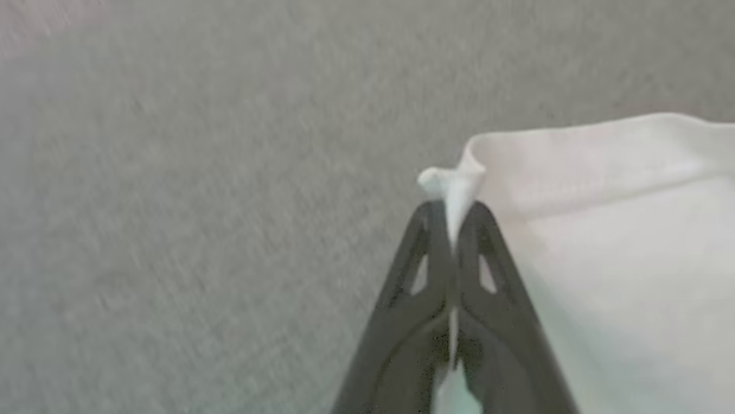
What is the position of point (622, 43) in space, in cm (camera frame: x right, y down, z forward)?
(7.7, -5.0, 16.4)

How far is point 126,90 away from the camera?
0.190 meters

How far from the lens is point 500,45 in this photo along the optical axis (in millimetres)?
171

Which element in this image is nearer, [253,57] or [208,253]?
[208,253]

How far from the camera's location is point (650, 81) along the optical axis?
6.16 inches

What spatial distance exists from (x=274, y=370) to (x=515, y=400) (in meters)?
0.085

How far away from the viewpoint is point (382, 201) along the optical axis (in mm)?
155

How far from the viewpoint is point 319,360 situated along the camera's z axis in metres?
0.141

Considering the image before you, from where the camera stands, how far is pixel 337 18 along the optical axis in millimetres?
188

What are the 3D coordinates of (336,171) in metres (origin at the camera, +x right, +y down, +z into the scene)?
(-0.008, -0.010, 0.162)

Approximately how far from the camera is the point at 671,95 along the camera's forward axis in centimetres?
15.3

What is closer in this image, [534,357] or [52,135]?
[534,357]

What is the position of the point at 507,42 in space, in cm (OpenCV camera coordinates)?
(4.3, -5.1, 17.1)

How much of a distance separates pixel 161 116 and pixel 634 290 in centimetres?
14.1

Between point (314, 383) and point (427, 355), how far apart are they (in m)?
0.071

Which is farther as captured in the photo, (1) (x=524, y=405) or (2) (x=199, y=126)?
(2) (x=199, y=126)

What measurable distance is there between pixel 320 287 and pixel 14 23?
70.7 centimetres

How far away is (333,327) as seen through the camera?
0.143 metres

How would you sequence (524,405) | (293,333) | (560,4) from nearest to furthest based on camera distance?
(524,405) < (293,333) < (560,4)

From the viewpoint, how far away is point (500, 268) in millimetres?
85

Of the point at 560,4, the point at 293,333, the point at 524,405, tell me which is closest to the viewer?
the point at 524,405

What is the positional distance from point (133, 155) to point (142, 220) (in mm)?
22

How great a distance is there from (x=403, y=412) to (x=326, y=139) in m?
0.110
